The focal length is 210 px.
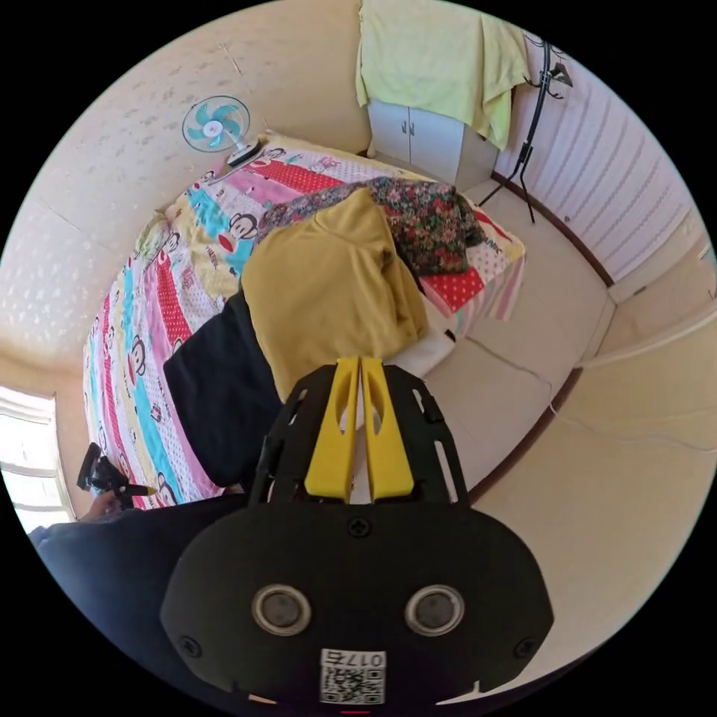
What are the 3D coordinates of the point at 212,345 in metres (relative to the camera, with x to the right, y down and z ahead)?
(-0.288, -0.041, 0.352)

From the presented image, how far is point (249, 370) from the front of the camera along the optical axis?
1.102ft

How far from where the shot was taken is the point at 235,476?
0.319 metres

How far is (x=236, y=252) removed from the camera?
477 mm

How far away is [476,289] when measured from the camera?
13.80 inches

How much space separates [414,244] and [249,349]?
36.1 cm

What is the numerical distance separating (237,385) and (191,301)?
1.243 feet

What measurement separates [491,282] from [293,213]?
0.486 m

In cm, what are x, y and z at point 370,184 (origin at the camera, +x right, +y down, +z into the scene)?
(2.5, -41.9, 37.8)

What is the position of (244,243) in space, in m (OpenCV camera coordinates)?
(-0.323, -0.347, 0.479)

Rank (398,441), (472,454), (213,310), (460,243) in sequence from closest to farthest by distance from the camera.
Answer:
(398,441) < (460,243) < (213,310) < (472,454)

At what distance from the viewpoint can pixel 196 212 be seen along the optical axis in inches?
23.46

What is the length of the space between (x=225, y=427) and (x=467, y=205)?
677 millimetres

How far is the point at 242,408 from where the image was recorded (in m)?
0.330

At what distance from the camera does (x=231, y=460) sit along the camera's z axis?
32.2 cm

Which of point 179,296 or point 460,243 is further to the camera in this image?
point 179,296

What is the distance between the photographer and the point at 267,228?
443mm

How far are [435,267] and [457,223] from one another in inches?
4.38

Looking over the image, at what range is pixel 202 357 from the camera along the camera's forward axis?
35.3 cm

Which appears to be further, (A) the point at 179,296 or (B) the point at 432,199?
(A) the point at 179,296

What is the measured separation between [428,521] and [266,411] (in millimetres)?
330

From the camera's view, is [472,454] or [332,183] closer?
[332,183]

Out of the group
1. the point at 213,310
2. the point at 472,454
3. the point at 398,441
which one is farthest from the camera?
the point at 472,454
